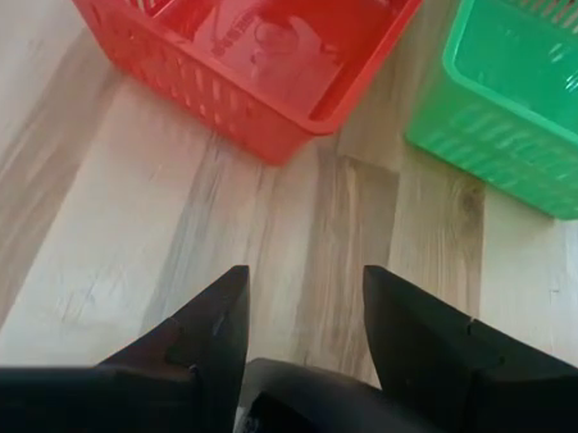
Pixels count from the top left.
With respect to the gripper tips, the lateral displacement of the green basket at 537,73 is thirteen centimetres to the right.
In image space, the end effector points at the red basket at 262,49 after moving up.
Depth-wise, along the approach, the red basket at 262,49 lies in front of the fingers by eleven centimetres.
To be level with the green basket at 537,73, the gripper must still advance fourteen centimetres.
